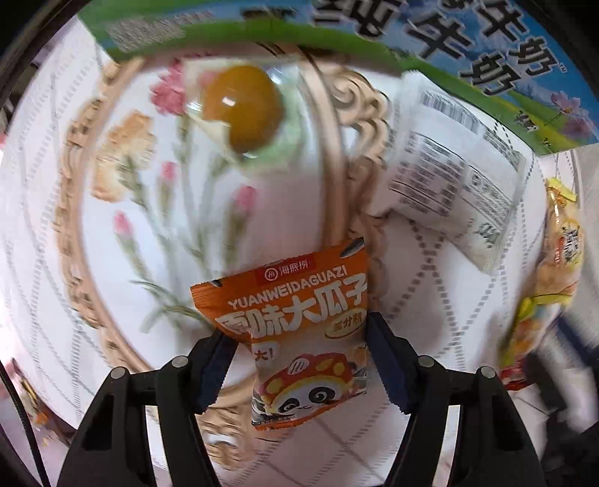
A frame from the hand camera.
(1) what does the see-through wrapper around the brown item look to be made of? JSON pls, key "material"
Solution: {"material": "plastic"}
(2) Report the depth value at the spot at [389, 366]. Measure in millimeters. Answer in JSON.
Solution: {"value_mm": 77}
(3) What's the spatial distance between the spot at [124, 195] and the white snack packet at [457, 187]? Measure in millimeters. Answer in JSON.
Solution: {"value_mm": 164}
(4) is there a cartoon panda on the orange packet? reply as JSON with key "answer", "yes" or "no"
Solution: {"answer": "yes"}
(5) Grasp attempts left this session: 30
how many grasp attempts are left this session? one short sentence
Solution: There are 30 grasp attempts left.
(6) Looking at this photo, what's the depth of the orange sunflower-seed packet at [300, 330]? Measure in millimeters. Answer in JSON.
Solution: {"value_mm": 87}
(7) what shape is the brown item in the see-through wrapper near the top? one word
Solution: round
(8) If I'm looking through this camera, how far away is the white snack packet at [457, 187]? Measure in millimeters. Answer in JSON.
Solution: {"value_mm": 92}
